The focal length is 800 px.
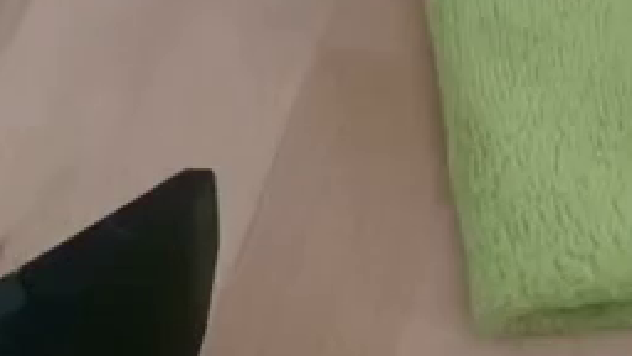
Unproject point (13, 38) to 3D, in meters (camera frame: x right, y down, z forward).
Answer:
(-0.093, -0.043, 0.247)

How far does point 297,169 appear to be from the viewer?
221mm

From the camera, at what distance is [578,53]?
21.8cm

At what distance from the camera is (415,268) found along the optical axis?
209 mm

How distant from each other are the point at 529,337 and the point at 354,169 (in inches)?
2.44

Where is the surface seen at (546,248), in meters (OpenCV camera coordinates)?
(0.058, 0.017, 0.200)

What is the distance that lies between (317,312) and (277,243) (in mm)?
21

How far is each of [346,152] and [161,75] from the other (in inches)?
2.37

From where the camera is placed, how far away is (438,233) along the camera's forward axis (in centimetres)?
21.0

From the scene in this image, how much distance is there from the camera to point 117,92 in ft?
0.77

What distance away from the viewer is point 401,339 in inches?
8.00

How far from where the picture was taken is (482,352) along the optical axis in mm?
200

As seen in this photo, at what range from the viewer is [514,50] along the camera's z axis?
221 mm

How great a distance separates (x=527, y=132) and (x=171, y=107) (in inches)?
3.94

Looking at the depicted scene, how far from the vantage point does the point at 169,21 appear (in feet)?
0.79

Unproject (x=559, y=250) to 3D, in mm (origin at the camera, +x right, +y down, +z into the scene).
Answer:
(60, 18, 199)

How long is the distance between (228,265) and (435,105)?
7.1 centimetres

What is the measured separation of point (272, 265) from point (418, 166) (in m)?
0.05
